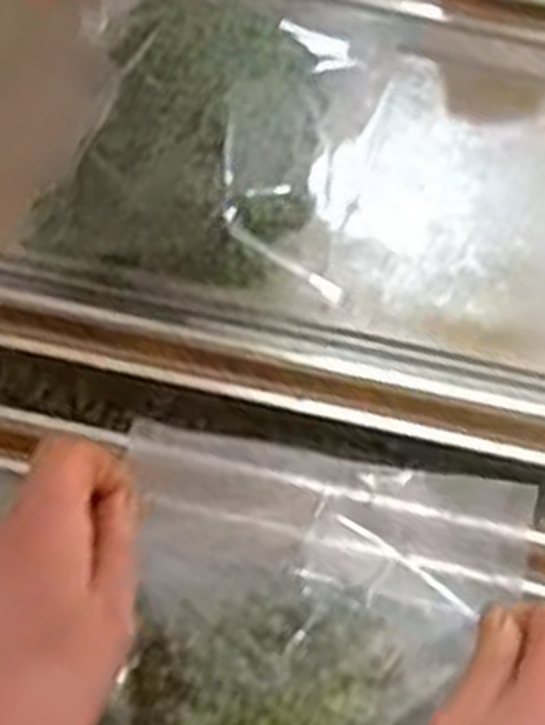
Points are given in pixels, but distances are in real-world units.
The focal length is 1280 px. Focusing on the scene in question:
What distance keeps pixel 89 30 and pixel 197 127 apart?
0.318 ft

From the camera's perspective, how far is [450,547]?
1.679 feet

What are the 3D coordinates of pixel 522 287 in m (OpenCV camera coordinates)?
(0.124, -0.037, 0.632)

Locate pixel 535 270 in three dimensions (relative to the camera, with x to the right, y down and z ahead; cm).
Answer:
(13.1, -4.6, 63.6)

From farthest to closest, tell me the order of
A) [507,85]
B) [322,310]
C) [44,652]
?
[507,85], [322,310], [44,652]

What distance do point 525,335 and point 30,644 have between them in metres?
0.301

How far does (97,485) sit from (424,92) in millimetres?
291

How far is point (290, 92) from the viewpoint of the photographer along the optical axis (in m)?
0.607

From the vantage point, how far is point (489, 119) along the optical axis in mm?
654

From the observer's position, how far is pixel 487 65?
660 millimetres

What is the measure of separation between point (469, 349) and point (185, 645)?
0.723ft

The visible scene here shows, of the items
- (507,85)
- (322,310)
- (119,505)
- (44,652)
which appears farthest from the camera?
(507,85)

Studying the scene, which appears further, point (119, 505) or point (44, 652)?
point (119, 505)

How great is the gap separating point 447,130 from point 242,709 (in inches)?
12.65

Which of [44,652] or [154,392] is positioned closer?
[44,652]

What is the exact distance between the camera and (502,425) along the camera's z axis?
0.616 m

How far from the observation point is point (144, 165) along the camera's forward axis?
1.899 feet

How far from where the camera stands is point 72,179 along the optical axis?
58.9cm

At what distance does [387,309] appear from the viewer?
2.058ft

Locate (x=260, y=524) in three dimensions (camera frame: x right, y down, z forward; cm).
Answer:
(-0.5, 6.3, 50.5)

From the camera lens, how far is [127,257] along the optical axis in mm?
585

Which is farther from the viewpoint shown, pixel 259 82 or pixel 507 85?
pixel 507 85

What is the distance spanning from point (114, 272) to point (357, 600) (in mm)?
196
